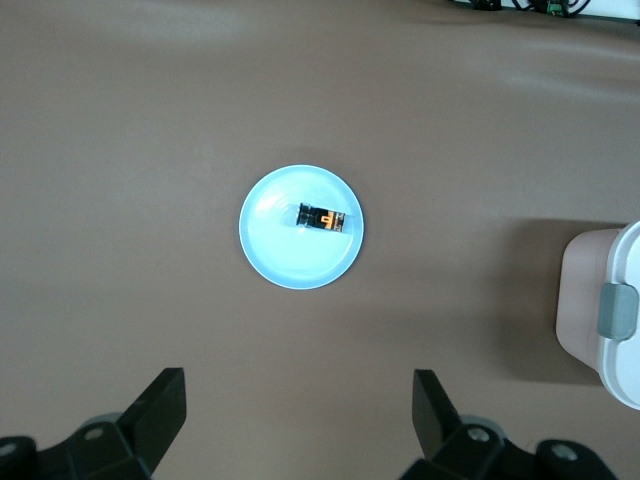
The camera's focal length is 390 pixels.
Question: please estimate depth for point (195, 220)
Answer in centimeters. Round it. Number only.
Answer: 59

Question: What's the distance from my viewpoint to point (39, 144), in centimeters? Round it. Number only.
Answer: 59

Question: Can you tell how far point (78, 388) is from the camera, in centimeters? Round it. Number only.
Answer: 60

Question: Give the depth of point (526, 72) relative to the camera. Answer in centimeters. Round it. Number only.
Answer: 58

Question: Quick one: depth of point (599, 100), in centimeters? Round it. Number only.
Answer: 59

